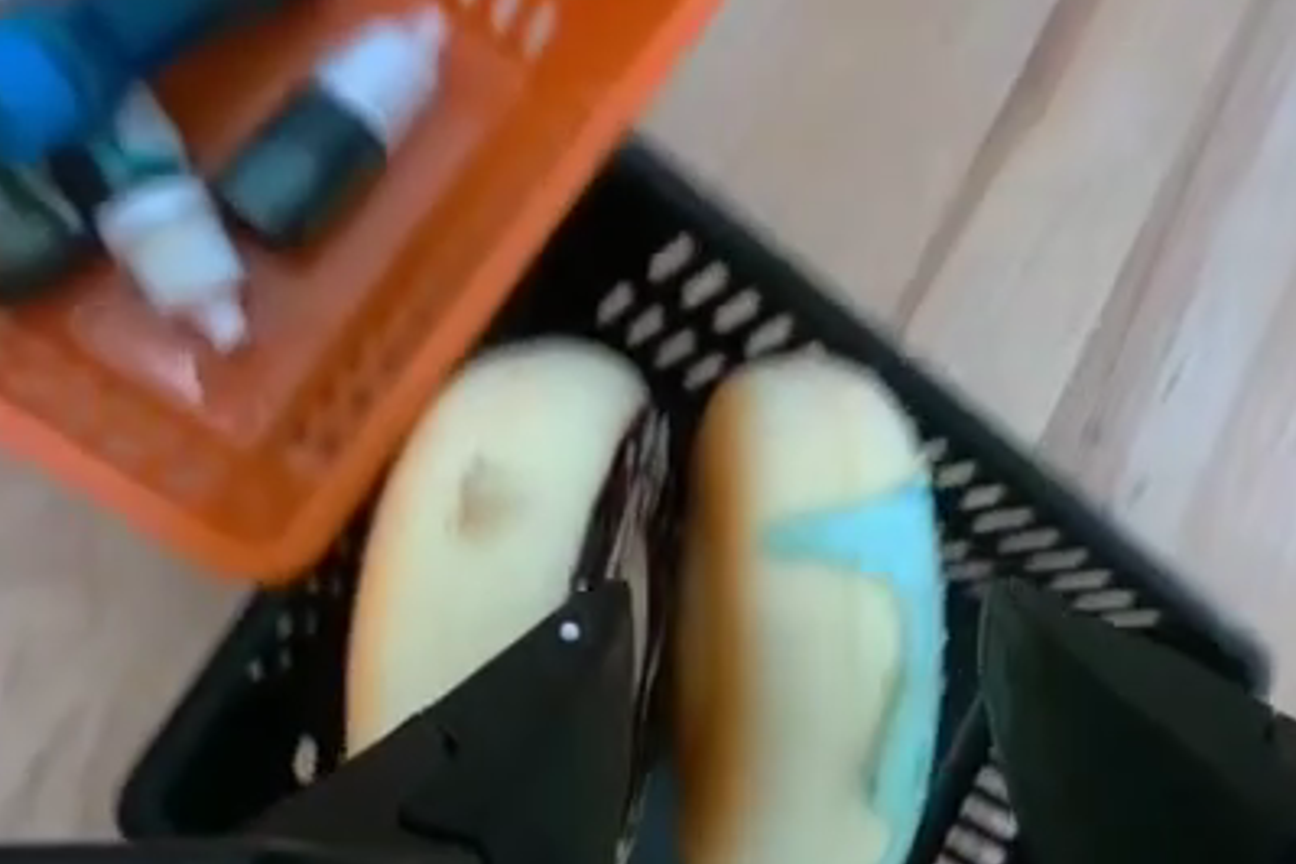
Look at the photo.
Prompt: If I push the small bottle located at 303,167 from its left side, will it move away from the centre or toward the centre of the photo?
Response: Toward the centre

Prompt: To find the small bottle located at 303,167 in a copy of this photo rotated 180 degrees, should you look on the right or left?
Response: Right

